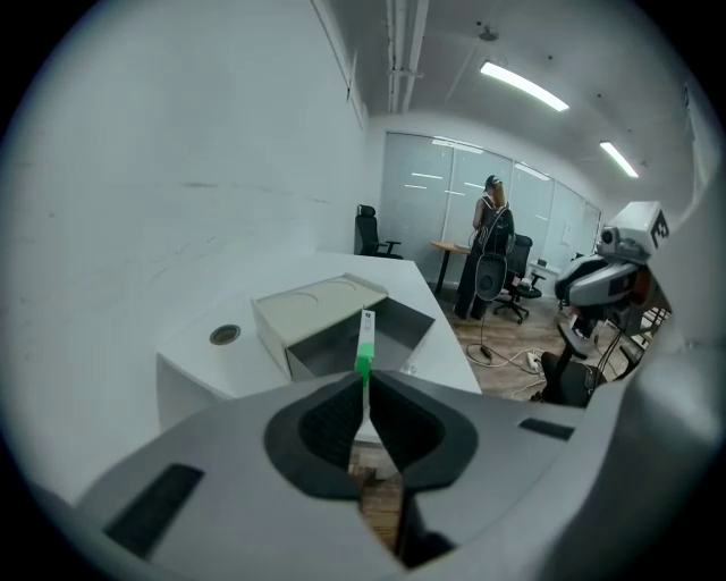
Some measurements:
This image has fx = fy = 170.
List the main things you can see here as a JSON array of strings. ["gripper jaws", "white and green item", "box", "white desk", "person", "office chairs", "robot arm", "glass partition", "ceiling lights", "cables"]
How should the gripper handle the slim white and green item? Hold it gently but firmly so that it doesn't get crushed or slip out.
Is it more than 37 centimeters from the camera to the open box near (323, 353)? no
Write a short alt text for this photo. A robot gripper's view of an office, with a white desk and a box in front and a person standing in the background.
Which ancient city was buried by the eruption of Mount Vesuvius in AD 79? Pompeii
